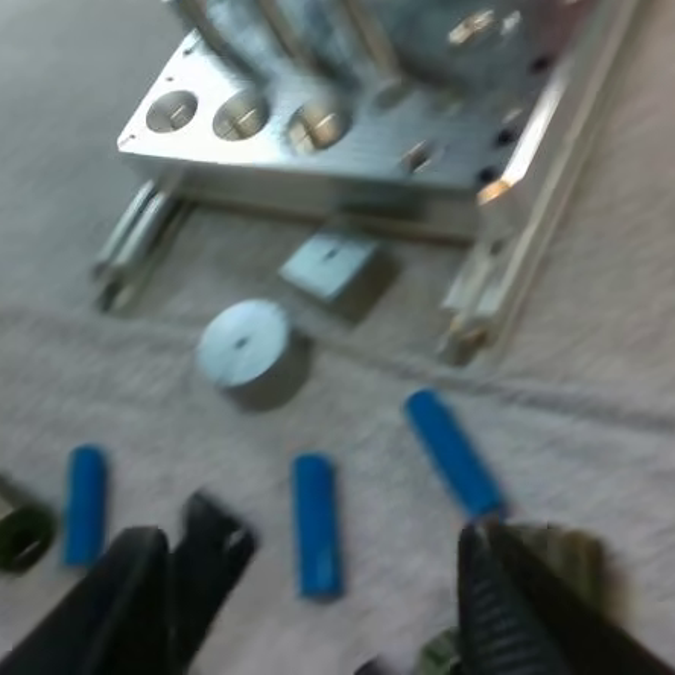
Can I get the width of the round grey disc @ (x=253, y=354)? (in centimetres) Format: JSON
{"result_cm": 5.6}
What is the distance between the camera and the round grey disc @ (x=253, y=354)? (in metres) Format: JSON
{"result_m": 0.450}
